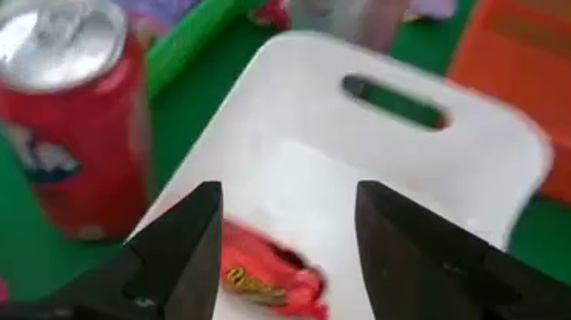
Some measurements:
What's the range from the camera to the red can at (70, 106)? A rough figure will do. Approximately 17 cm.
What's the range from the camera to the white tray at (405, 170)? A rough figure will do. Approximately 29 cm.
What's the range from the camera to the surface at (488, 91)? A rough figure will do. Approximately 36 cm.
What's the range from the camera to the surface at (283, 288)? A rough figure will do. Approximately 23 cm.
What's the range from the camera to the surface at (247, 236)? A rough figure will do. Approximately 24 cm.
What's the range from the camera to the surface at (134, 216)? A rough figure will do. Approximately 25 cm.
